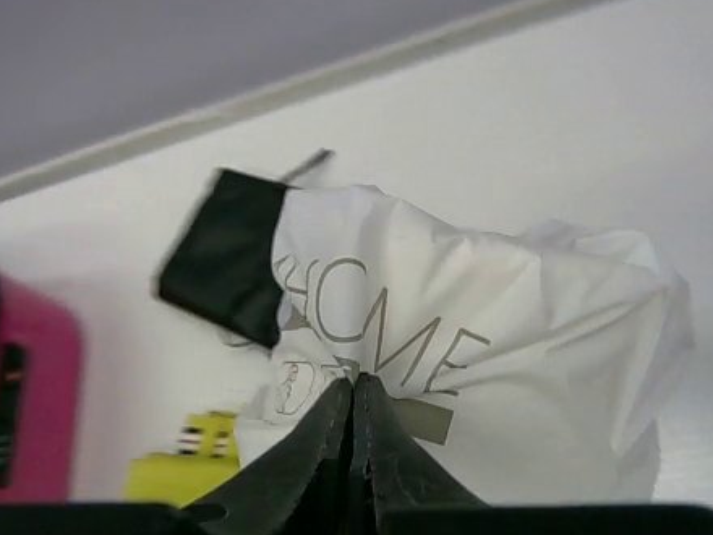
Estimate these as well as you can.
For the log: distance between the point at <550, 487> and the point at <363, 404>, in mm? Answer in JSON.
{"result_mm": 65}
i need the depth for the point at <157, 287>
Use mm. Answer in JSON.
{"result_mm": 504}
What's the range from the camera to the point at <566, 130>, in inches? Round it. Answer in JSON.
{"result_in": 18}
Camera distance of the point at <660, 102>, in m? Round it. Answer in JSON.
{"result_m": 0.45}
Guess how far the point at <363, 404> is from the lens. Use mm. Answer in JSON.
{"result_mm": 121}
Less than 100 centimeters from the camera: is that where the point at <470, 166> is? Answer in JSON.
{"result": true}
